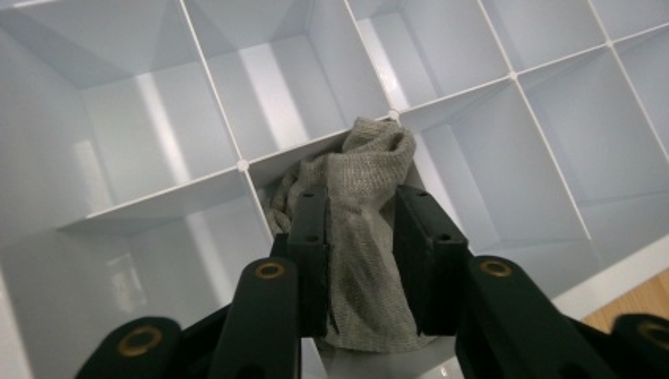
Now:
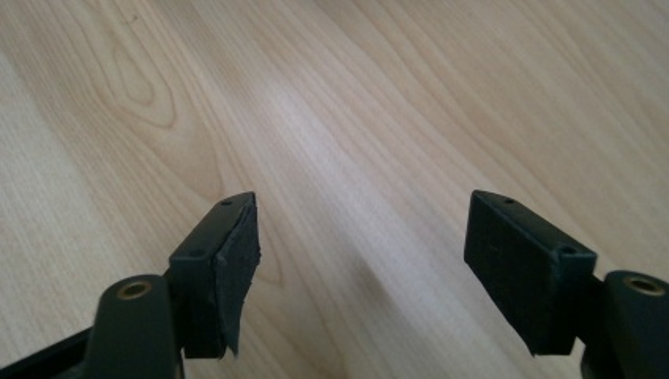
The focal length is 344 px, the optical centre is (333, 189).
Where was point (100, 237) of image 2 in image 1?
out of view
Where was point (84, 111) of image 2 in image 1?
out of view
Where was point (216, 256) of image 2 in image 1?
on the gripper
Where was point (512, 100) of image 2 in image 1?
out of view
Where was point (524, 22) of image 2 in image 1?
out of view
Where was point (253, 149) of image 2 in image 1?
out of view
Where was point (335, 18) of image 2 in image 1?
out of view
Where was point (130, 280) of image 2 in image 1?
on the gripper
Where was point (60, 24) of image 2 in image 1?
out of view
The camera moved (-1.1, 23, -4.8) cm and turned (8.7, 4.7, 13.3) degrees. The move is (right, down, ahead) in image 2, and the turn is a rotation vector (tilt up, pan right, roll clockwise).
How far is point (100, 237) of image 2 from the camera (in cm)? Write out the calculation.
In image 1: out of view, so can't triangulate
Estimated depth ≈ 11.8 cm
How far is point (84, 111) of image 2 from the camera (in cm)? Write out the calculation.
In image 1: out of view, so can't triangulate
Estimated depth ≈ 13.2 cm
